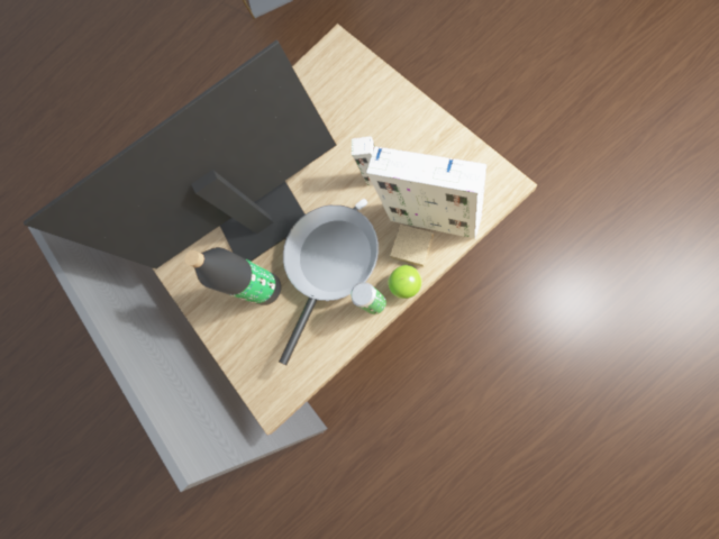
Tell me how far into the scene the bottle seen at (234,275) sits, measured from the camera.
=> 86.6 centimeters
The point at (318,207) or the can seen at (367,298), which one's closer?
=> the can seen at (367,298)
The monitor seen at (207,161) closer than the point at (327,385)? True or false?
=> true
